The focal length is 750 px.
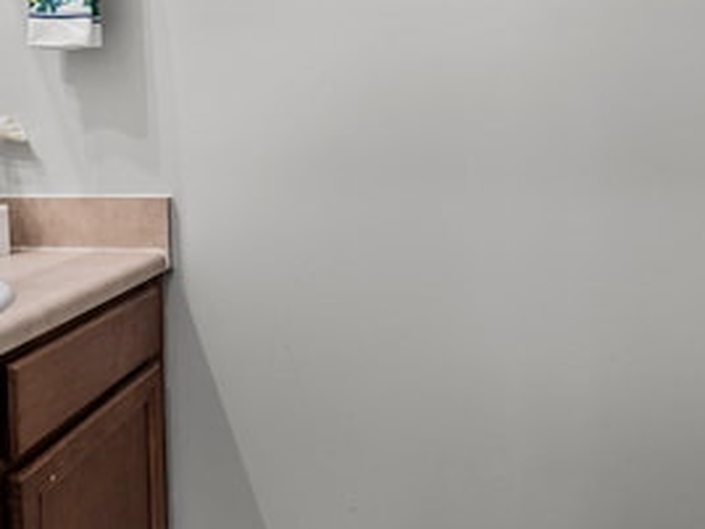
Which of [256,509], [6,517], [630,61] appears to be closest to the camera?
[6,517]

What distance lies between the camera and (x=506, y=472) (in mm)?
1558

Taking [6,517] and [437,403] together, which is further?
[437,403]

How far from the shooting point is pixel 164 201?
5.08 ft

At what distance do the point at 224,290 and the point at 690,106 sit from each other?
99 cm

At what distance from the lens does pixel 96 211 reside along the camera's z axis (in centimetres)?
158

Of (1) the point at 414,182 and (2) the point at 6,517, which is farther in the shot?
(1) the point at 414,182

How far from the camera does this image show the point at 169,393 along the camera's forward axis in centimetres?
163

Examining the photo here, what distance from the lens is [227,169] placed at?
1.53 meters

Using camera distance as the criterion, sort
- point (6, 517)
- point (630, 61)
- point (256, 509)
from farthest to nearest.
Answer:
1. point (256, 509)
2. point (630, 61)
3. point (6, 517)

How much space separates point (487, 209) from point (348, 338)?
15.2 inches

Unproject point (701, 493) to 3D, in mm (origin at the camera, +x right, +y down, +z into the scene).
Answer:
(673, 431, 1508)

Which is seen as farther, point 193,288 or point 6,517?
point 193,288

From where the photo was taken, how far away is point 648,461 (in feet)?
4.96

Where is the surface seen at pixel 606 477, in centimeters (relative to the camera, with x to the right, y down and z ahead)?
(50, 41, 153)

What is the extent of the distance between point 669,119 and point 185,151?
0.96 m

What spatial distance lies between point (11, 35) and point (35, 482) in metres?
0.95

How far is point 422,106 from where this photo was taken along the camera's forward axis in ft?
4.72

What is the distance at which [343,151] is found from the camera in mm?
1482

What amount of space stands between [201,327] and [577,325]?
77cm

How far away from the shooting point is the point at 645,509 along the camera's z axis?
5.02 ft

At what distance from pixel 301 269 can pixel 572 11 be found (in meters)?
0.73

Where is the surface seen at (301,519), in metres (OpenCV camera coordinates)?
(-0.11, 0.52, 1.65)
